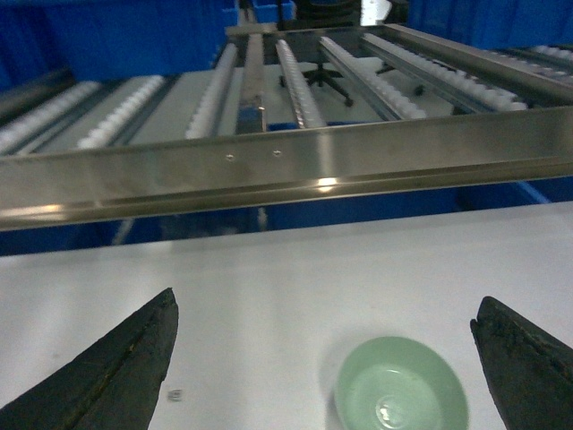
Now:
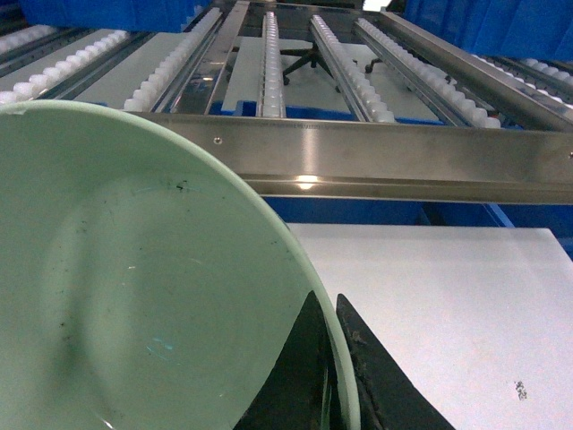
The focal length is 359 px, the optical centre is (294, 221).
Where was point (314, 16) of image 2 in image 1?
[322, 38]
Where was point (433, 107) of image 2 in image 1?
[456, 102]
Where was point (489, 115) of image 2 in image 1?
[514, 100]
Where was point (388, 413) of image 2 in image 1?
on the gripper
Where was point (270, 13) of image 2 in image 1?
[282, 41]
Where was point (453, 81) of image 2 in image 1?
[472, 76]
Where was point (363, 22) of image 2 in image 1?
[369, 37]
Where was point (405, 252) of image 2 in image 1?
[453, 236]
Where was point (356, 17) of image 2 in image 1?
[362, 33]
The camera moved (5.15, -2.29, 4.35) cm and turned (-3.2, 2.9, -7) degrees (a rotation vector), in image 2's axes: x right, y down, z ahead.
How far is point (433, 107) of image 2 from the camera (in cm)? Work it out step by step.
In image 1: (456, 102)
Lens distortion: small
Without the rotation = (456, 102) rotated by (3.2, -2.9, 7) degrees = (452, 102)
Parallax in x = 452 - 433 = 19 px
Pixels from centre = 452 - 294 = 158 px
Depth = (focal length * move right - pixels from centre * move ahead) / parallax = (359 * 5.15 - 158 * 4.35) / 19 = (1848.85 - 687.3) / 19 = 1161.55 / 19 = 61.1 cm
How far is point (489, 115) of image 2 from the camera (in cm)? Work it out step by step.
In image 1: (514, 100)
Lens distortion: small
Without the rotation = (514, 100) rotated by (3.2, -2.9, 7) degrees = (507, 108)
Parallax in x = 507 - 489 = 18 px
Pixels from centre = 507 - 294 = 213 px
Depth = (focal length * move right - pixels from centre * move ahead) / parallax = (359 * 5.15 - 213 * 4.35) / 18 = (1848.85 - 926.55) / 18 = 922.3 / 18 = 51.2 cm
